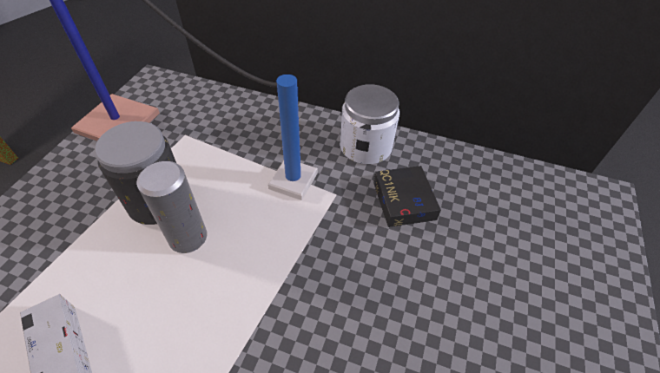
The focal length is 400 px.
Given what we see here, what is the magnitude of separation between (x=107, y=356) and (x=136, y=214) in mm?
181

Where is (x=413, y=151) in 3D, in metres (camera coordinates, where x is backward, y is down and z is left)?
(-0.680, -0.059, -0.141)

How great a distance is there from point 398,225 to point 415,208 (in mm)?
35

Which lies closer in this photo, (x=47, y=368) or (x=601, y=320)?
(x=47, y=368)

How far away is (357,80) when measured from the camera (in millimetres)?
863

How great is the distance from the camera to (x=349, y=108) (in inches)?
23.38

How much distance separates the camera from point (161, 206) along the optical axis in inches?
17.98

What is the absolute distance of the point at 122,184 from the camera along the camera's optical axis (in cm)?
49.6

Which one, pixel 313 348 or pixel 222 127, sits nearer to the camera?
pixel 313 348

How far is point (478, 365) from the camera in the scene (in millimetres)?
464

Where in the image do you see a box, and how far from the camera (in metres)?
(405, 196), 0.584 metres

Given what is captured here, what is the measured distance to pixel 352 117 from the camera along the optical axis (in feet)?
1.960

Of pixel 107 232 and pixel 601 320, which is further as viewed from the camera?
pixel 107 232

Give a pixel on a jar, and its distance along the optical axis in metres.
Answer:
[129, 160], 0.480 metres

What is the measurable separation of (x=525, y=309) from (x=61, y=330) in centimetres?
54.5

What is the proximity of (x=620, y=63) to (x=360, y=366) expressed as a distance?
0.634 meters

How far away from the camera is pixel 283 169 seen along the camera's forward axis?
0.626 meters

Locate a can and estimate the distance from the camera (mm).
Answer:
(173,206), 463 mm

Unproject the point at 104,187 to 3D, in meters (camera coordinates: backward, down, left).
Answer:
(-0.613, 0.002, 0.347)

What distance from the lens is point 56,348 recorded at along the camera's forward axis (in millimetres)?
423
